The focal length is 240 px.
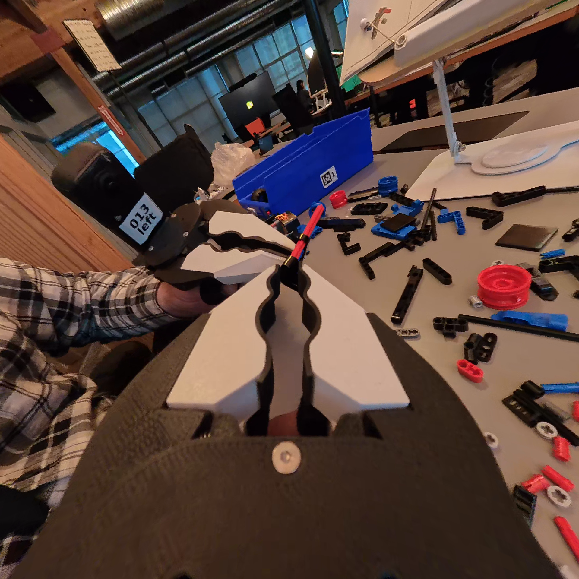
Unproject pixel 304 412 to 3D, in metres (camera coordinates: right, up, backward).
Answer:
(0.011, -0.095, -0.187)

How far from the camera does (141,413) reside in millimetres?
61

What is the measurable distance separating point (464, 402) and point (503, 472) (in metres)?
0.037

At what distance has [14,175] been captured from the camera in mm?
521

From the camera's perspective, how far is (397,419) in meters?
0.060

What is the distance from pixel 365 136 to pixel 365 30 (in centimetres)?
21.7

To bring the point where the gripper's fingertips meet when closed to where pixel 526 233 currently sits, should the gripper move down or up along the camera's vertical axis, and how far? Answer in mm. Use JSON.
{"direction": "up", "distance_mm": 37}

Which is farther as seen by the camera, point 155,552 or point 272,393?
point 272,393

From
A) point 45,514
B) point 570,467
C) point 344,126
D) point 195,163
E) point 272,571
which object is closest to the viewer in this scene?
point 272,571

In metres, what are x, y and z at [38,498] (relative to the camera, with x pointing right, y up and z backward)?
(-0.164, -0.136, -0.159)

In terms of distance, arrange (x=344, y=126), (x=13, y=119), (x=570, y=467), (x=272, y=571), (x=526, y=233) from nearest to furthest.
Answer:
1. (x=272, y=571)
2. (x=570, y=467)
3. (x=526, y=233)
4. (x=344, y=126)
5. (x=13, y=119)

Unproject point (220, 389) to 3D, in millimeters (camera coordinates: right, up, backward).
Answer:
(-19, -27, -67)

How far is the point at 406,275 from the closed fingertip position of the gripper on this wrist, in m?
0.162

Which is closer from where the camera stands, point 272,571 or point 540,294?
point 272,571

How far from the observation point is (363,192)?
0.434 metres

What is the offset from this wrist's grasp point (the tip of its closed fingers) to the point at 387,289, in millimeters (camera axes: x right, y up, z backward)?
(103, -14, -103)

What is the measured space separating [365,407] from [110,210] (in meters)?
0.225

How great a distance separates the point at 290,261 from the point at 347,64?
0.362 metres

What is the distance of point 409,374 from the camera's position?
71mm

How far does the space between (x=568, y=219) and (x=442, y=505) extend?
0.996ft

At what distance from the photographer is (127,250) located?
4.329 m

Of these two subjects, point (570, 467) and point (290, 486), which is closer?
point (290, 486)

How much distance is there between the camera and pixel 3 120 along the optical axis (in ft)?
11.536

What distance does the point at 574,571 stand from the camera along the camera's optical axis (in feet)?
0.321

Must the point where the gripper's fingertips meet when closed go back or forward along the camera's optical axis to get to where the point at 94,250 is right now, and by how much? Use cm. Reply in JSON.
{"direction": "forward", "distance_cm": 47.3}

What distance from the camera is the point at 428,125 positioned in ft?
1.886

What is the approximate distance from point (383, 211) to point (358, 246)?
0.098 metres
